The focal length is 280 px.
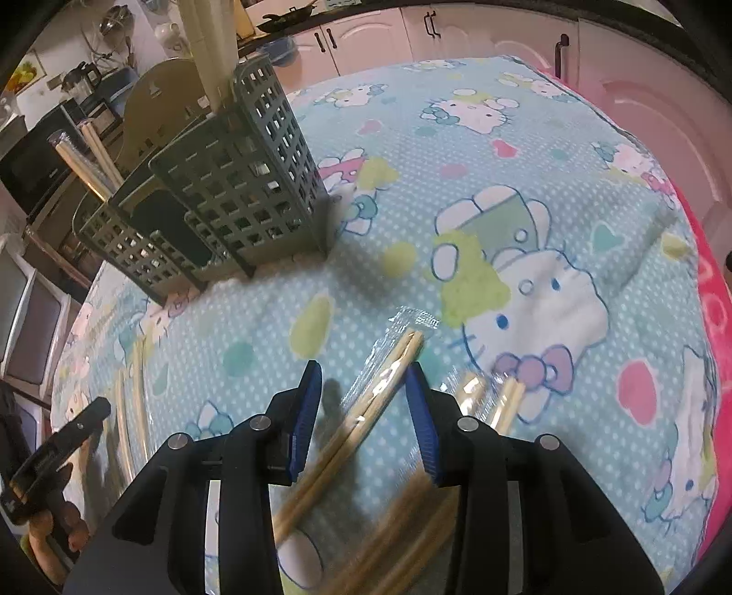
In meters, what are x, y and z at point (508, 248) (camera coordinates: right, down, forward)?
(0.077, -0.028, 0.133)

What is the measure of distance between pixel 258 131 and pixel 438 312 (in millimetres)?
119

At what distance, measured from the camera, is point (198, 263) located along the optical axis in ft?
0.577

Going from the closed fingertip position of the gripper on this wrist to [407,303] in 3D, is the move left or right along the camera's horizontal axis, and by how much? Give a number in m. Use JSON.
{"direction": "right", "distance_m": 0.021}

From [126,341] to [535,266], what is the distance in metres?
0.330

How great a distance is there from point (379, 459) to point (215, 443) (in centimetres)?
6.8

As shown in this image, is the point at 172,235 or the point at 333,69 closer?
the point at 172,235

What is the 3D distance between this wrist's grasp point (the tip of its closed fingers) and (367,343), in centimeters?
1.7

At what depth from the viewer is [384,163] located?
202mm

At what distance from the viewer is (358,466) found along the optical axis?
0.106 metres

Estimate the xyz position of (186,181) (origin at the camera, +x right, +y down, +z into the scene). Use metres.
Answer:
(-0.092, -0.062, 0.115)

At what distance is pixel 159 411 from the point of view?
147mm

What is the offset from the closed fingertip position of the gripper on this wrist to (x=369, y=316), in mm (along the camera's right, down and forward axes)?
(2, -29, 11)

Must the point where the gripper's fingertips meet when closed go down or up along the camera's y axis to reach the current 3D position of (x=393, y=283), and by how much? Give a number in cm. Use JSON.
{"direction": "up", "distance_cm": 4.6}

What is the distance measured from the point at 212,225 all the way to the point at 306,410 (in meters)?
0.121

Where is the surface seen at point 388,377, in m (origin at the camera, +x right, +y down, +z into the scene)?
(0.011, 0.034, 0.122)

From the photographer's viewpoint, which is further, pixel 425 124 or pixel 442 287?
pixel 425 124

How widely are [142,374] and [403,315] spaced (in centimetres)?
20.7

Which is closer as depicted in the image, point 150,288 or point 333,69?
point 150,288

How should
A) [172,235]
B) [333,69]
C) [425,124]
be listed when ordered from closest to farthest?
[172,235], [425,124], [333,69]

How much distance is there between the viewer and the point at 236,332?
160mm

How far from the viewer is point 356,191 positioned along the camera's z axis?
191 mm

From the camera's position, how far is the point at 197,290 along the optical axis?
7.57 inches

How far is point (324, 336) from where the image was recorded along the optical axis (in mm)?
142

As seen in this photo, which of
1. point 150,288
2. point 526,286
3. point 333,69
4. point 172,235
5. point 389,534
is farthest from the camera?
point 333,69

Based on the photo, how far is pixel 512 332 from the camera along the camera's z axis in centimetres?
11.5

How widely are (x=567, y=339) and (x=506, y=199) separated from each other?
0.282 ft
